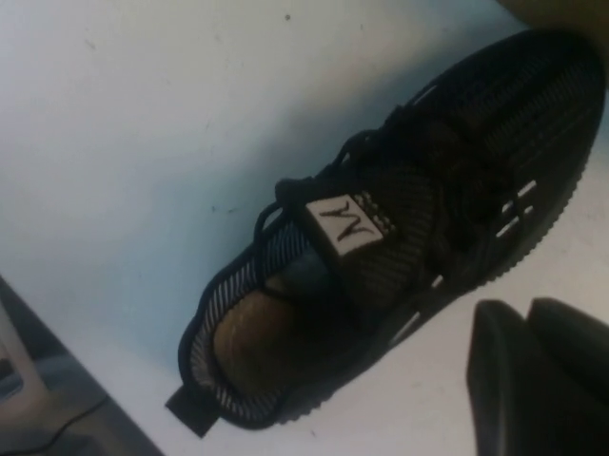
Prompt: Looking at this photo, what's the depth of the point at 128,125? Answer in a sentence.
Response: The point at 128,125 sits about 36.5 centimetres away.

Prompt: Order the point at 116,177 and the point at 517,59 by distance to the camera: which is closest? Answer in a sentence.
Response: I'd say the point at 517,59.

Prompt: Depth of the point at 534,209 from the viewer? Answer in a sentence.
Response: It's about 27.6 centimetres away.

